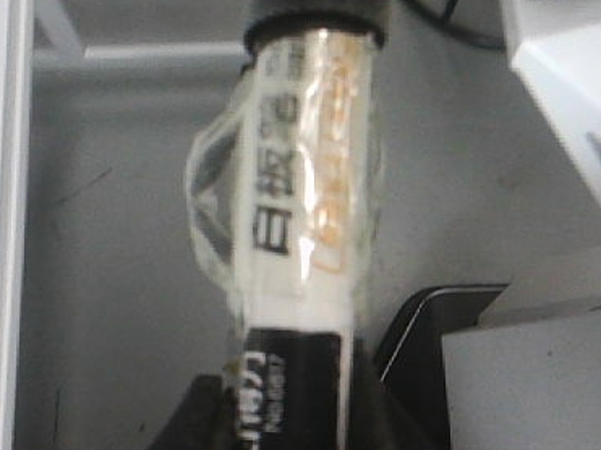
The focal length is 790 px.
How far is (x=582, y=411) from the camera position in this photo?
635 mm

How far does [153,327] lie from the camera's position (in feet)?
3.714

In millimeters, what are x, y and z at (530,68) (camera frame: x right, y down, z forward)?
(118, -80, 413)

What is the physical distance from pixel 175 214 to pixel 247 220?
110.1cm

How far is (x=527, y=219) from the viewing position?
1.190 m

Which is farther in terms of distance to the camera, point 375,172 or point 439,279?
point 439,279

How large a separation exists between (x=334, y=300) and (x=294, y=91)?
0.028 meters

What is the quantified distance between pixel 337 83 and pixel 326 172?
0.012 meters

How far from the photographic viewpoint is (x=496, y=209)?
1195 mm

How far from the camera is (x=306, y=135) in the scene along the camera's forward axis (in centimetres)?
10.6

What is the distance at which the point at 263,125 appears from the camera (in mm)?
108

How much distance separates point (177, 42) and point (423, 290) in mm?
559

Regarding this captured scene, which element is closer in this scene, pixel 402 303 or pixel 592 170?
pixel 592 170

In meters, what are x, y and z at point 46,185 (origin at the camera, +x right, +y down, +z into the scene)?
(-0.386, -0.060, 1.208)

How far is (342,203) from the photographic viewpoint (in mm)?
107

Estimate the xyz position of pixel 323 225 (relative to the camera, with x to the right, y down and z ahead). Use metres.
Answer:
(0.003, 0.000, 0.106)

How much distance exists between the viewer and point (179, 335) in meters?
1.129

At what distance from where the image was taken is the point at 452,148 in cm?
123.2

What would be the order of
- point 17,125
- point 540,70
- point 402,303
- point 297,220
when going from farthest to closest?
1. point 402,303
2. point 17,125
3. point 540,70
4. point 297,220

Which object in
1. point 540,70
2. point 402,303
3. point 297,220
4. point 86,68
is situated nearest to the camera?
point 297,220

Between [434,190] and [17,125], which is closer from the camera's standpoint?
[17,125]

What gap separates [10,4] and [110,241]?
2.392 ft
